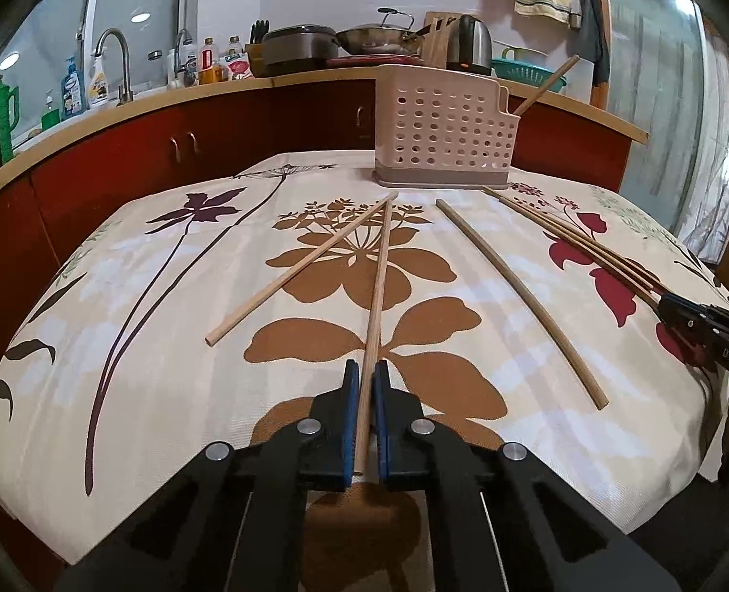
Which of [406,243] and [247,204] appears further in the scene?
[247,204]

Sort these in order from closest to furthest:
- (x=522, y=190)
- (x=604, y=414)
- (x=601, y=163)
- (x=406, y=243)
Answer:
(x=604, y=414)
(x=406, y=243)
(x=522, y=190)
(x=601, y=163)

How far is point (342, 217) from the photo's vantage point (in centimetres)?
25.8

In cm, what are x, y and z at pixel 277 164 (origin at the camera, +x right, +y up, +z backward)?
(-16.0, 24.2, -48.8)

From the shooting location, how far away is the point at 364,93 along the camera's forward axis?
2.244 feet

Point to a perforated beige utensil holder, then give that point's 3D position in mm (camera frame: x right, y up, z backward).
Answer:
(442, 132), at (87, 184, -286)

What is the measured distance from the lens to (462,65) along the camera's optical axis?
0.63 metres

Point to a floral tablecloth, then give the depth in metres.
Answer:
(175, 371), 0.128 metres

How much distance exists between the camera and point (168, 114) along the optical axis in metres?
0.48

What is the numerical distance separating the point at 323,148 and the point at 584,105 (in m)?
0.77

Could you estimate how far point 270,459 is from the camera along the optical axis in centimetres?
6.5

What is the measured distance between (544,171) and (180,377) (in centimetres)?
84.1

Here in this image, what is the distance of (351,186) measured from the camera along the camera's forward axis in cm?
32.6

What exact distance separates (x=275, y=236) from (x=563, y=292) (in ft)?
0.76

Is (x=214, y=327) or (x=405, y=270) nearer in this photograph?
(x=214, y=327)

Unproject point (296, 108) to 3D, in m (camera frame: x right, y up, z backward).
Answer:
(-0.220, 0.600, -0.789)

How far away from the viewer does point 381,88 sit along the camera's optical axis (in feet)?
0.88

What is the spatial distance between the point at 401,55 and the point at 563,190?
2.387 ft

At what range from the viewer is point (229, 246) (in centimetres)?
22.2
